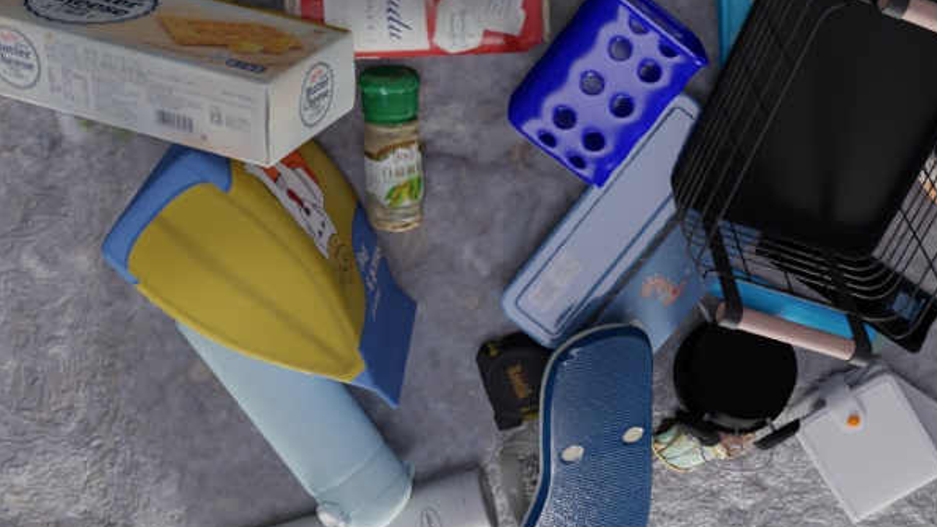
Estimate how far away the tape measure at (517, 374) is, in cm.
107.2
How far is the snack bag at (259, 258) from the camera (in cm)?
96.2
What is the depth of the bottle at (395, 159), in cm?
100.0
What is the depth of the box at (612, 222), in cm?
103.3
